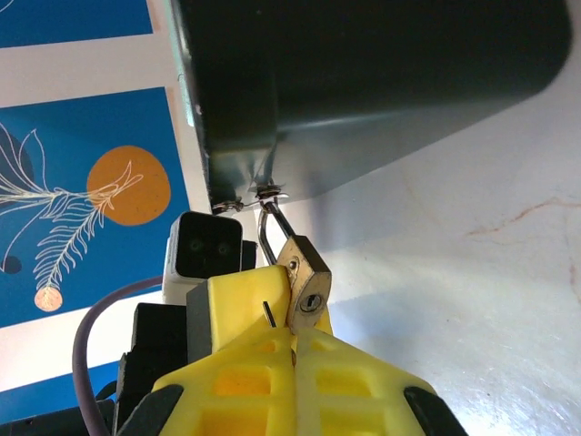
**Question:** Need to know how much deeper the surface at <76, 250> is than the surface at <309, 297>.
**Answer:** 58.5 cm

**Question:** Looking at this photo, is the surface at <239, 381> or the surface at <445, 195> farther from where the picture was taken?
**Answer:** The surface at <445, 195>

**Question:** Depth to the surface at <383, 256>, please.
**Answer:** 19.5 cm

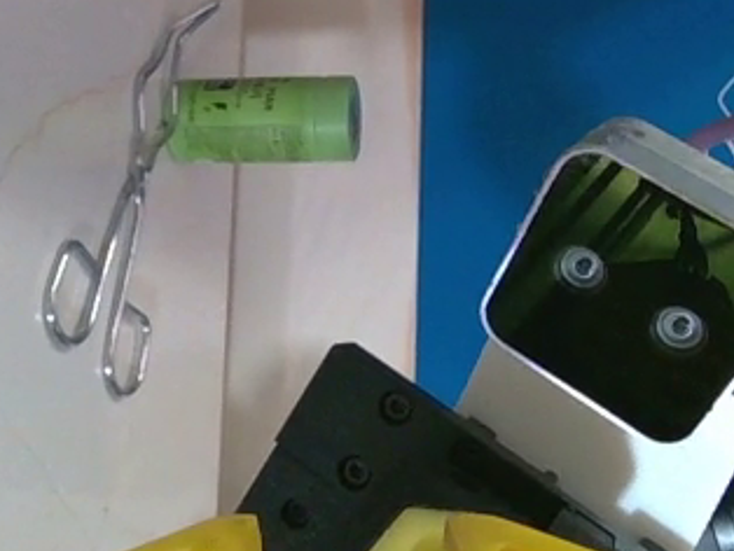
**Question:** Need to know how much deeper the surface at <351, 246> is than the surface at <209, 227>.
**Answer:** 11.8 cm

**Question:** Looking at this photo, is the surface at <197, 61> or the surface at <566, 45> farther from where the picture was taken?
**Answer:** The surface at <566, 45>

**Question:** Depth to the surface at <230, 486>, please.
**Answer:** 72.0 cm

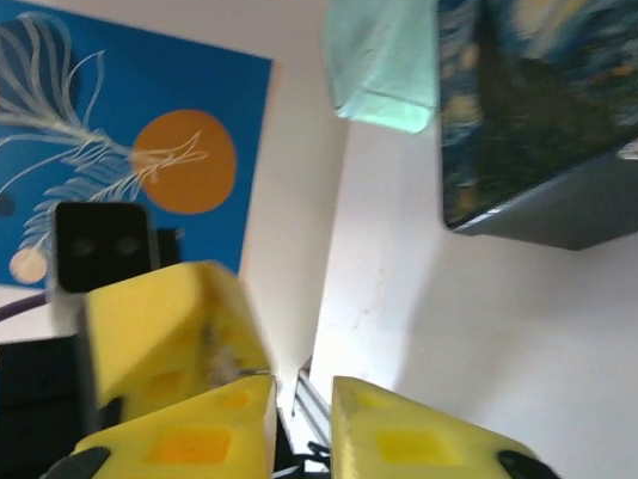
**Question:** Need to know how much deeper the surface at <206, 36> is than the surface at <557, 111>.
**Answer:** 52.1 cm

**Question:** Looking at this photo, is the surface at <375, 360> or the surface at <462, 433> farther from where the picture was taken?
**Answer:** The surface at <375, 360>

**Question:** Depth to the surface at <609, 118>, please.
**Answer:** 17.1 cm

